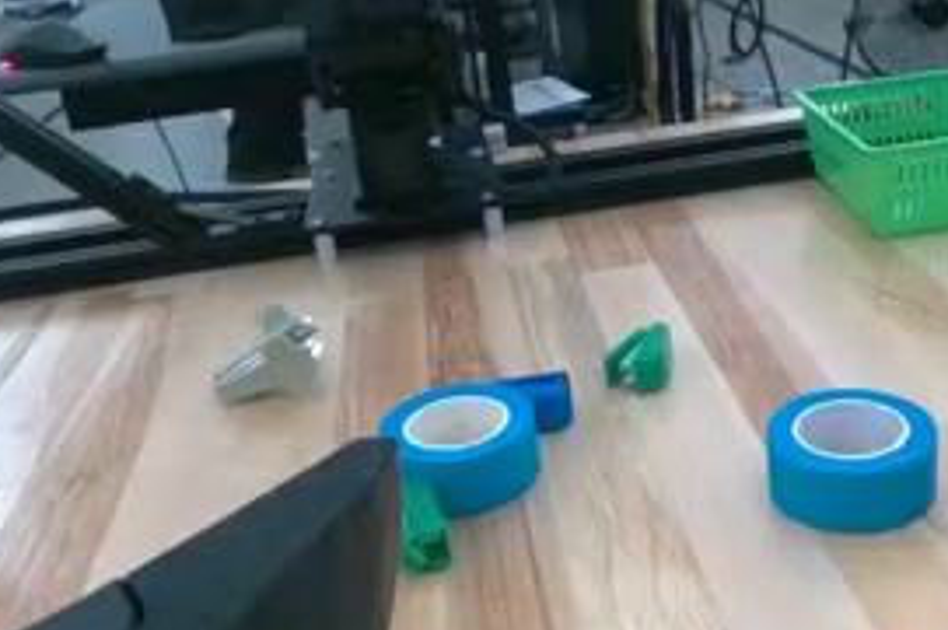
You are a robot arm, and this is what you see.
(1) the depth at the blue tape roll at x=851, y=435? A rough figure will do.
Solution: 17 inches
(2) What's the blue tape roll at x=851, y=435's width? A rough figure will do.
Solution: 2 inches
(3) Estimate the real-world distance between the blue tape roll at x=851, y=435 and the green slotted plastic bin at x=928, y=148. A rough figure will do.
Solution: 10 inches
